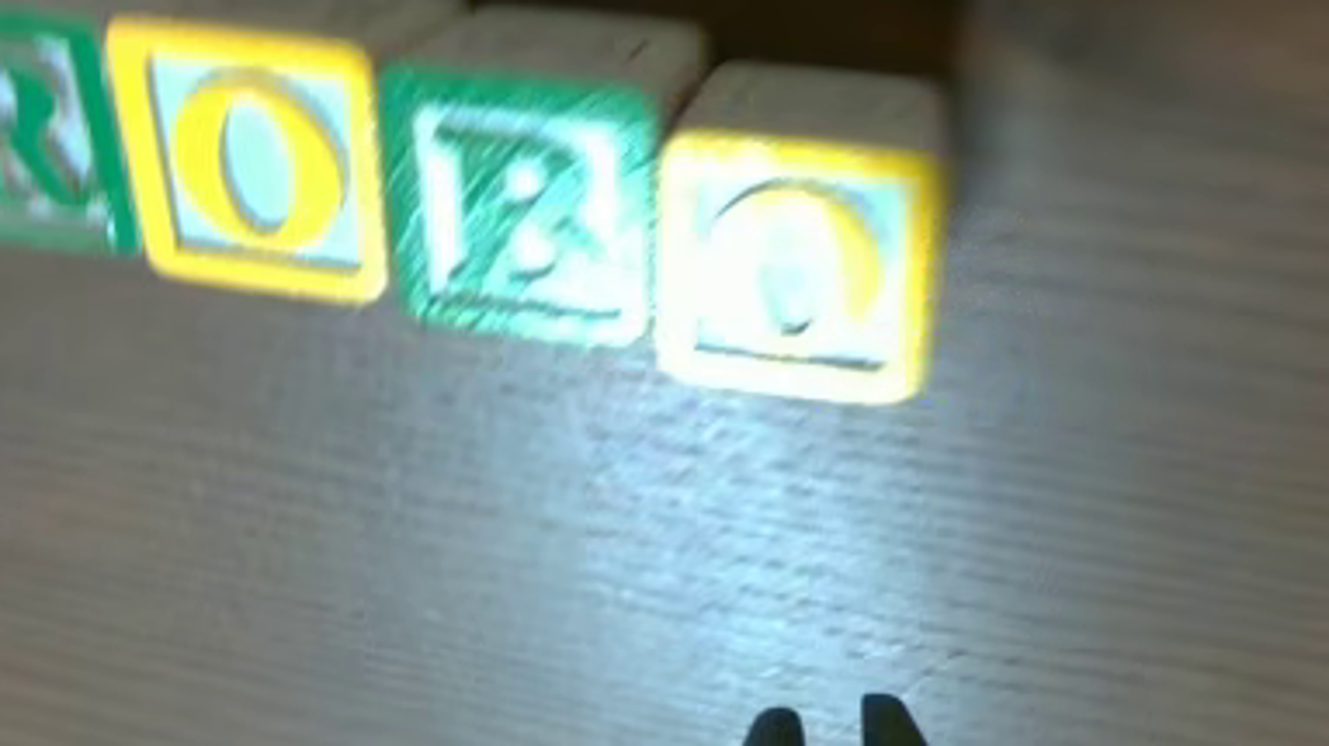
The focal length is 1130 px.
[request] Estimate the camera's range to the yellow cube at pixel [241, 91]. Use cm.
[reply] Around 11.9 centimetres.
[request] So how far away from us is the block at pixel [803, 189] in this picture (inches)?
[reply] Around 4.6 inches.
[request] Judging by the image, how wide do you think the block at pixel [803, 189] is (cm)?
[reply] Around 3.0 centimetres.
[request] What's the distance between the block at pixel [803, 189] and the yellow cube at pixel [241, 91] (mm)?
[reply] Around 61 millimetres.
